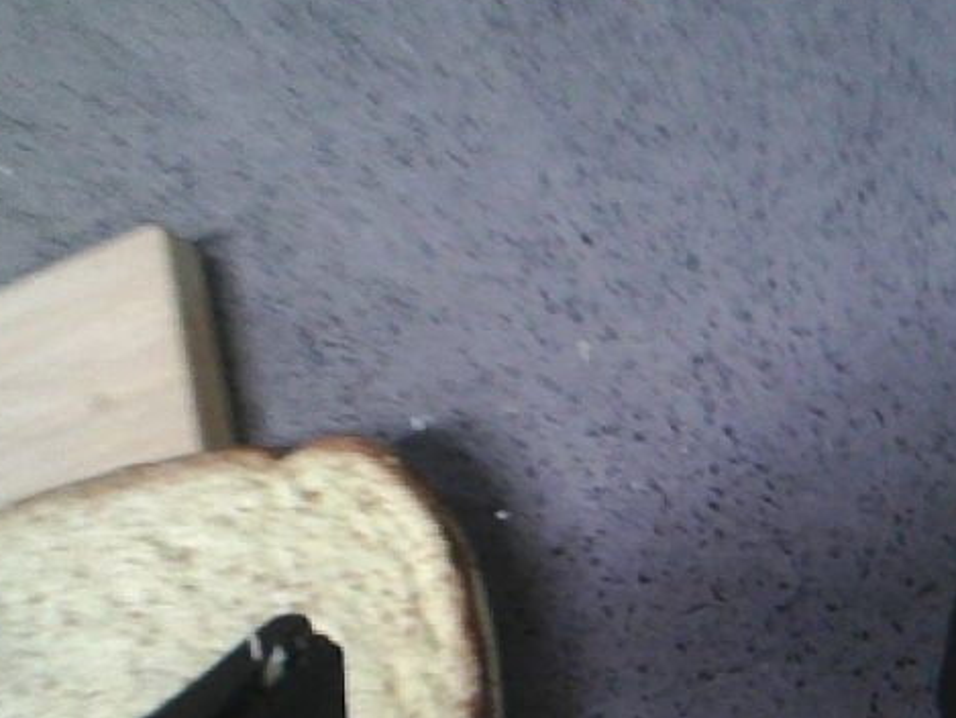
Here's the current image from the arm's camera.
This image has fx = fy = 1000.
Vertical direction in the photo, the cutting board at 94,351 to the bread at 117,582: down.
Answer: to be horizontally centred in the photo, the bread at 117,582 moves right.
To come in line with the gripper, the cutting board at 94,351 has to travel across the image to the right.
